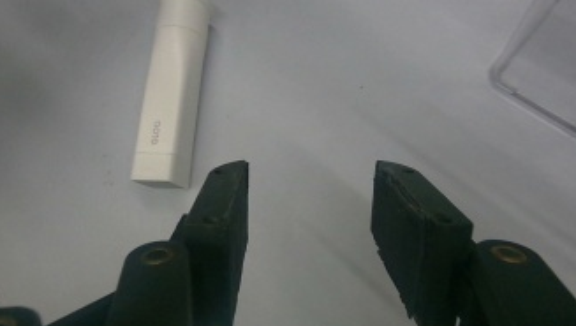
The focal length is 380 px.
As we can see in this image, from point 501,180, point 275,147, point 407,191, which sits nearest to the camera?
point 407,191

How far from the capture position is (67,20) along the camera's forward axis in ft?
0.702

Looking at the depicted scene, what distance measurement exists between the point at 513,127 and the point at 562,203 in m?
0.032

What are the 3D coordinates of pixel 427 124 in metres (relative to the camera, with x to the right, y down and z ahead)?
(0.056, -0.016, 0.157)

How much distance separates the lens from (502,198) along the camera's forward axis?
14.3cm

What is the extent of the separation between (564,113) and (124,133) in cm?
18.9

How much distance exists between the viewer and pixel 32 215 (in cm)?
18.4

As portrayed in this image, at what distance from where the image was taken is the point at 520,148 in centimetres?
14.7

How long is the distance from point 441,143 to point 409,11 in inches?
2.47

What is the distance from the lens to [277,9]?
18.7cm

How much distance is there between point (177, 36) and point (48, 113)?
8.6cm

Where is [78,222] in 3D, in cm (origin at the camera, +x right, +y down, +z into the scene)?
(-9.9, 2.8, 17.8)

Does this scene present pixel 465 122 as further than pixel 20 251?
No

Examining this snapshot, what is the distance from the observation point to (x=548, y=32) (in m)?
0.156

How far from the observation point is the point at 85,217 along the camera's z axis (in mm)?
177

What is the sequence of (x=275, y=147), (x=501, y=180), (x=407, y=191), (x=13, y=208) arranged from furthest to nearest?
1. (x=13, y=208)
2. (x=275, y=147)
3. (x=501, y=180)
4. (x=407, y=191)

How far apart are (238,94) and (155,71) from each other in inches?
1.50

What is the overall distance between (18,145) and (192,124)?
103 mm

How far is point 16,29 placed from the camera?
0.221m

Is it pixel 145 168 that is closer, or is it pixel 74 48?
pixel 145 168

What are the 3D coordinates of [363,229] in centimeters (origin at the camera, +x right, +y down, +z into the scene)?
(3.0, 2.6, 15.1)

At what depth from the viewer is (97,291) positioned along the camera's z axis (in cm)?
16.6
